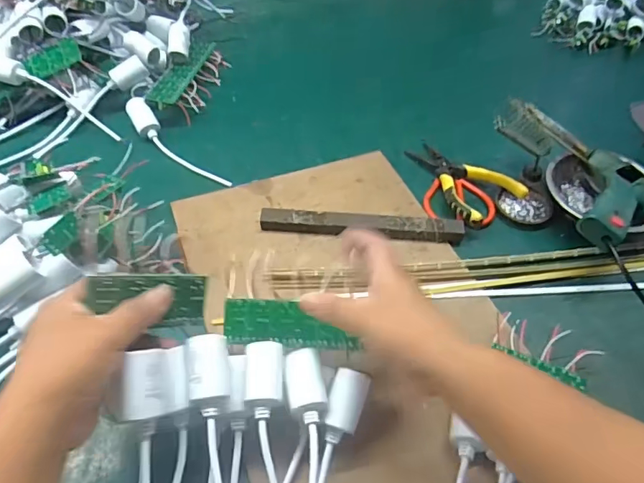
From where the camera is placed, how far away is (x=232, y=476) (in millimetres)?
337

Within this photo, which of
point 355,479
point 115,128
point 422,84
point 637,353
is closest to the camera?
point 355,479

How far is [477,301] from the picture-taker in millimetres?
456

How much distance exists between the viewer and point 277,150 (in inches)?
24.32

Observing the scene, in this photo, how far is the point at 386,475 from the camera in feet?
1.195

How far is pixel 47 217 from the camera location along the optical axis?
1.414 feet

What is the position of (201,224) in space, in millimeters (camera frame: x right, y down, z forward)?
(-130, -18, 524)

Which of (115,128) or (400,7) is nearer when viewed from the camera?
(115,128)

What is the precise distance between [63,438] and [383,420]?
0.228 m

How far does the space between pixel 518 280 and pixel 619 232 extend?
0.101 m

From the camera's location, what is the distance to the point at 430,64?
72.1 cm

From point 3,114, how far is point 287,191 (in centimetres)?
37.7

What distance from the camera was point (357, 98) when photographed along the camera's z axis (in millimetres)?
676

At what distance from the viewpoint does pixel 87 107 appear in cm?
62.4

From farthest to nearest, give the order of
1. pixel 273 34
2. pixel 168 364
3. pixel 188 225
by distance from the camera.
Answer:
pixel 273 34 → pixel 188 225 → pixel 168 364

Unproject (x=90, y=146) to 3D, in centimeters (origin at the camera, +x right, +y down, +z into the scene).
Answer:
(-28.0, -11.4, 59.7)

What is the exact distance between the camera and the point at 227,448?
34.3 centimetres

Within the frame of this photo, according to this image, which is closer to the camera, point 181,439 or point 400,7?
point 181,439

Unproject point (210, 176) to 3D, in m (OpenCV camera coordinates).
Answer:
(-0.131, -0.077, 0.573)

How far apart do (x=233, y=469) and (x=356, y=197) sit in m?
0.317

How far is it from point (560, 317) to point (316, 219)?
26.0 cm

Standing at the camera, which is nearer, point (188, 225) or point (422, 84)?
point (188, 225)

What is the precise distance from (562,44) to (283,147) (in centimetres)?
49.2
